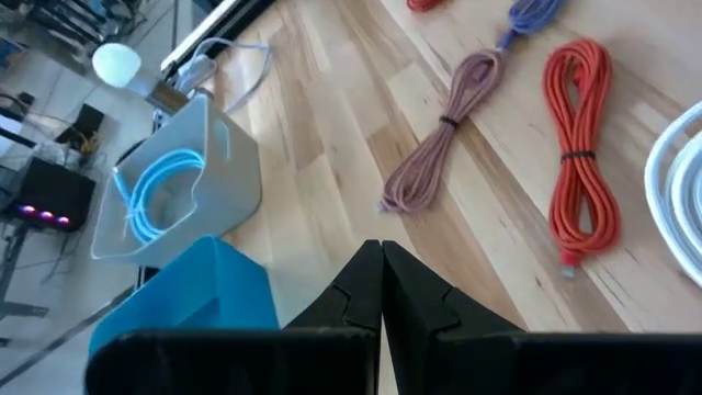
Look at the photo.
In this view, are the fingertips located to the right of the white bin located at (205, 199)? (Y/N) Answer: Y
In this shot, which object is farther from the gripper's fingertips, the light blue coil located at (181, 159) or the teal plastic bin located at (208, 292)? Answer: light blue coil
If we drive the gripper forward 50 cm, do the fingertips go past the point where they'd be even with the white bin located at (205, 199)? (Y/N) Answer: Y
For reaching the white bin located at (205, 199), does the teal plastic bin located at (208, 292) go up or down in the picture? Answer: up
